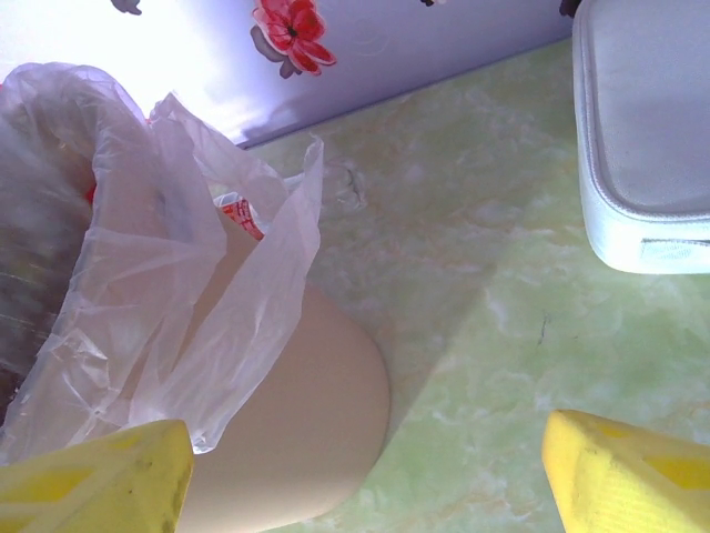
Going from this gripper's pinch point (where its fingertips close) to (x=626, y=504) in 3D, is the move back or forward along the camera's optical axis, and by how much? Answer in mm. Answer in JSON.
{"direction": "back", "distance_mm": 27}

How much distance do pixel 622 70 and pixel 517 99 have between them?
0.149 m

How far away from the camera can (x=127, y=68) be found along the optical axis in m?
0.524

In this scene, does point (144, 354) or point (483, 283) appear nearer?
point (144, 354)

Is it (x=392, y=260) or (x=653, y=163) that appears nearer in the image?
(x=653, y=163)

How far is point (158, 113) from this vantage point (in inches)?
7.76

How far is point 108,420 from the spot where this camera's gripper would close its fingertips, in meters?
0.084

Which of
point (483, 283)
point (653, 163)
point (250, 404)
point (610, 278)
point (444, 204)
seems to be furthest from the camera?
point (444, 204)

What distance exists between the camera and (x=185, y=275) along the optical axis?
0.157 meters

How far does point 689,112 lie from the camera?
0.866ft

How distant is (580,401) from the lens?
0.307m

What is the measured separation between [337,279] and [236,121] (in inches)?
11.75

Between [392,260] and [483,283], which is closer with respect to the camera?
[483,283]

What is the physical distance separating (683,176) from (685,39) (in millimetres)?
106

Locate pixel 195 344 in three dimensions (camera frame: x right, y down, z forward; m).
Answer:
(-0.057, 0.027, 0.150)

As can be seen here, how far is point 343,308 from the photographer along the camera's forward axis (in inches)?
16.91

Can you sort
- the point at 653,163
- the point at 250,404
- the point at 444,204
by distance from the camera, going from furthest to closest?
1. the point at 444,204
2. the point at 653,163
3. the point at 250,404

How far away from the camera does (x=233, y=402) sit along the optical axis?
0.537 ft

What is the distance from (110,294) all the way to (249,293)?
0.050m

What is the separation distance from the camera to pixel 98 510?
0.209 feet

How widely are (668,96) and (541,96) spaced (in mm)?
164

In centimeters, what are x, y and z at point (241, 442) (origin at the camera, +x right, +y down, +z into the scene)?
(-5.4, 8.0, 19.7)

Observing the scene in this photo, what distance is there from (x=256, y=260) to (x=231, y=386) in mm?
49

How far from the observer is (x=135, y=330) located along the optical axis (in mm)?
135

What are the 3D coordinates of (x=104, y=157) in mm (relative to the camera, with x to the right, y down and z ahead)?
(-91, -40, 154)

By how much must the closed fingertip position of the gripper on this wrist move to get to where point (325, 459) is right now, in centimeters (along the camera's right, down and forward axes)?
(-2.2, 8.5, 17.9)

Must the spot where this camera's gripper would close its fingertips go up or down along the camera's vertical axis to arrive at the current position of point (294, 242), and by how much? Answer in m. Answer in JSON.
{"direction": "up", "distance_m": 0.047}
